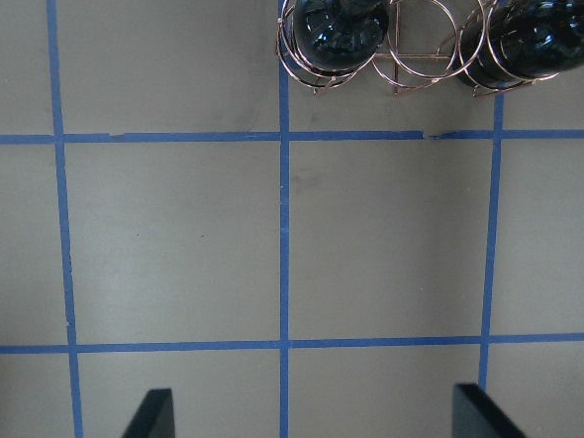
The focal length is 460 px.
Q1. Do we move right or left to line up with the wine bottle near [340, 25]?
[a] right [b] left
A1. a

Q2. How far must you still advance to be level with the wine bottle near [340, 25]?
[a] 166.2 centimeters [b] 36.3 centimeters [c] 17.0 centimeters [d] 77.7 centimeters
A2. c

Q3. If I want the jaws centered on the wine bottle near [340, 25] vertically in the wrist view, how far up or down do I go?
[a] down: 18.2 centimeters [b] up: 18.2 centimeters
A3. b

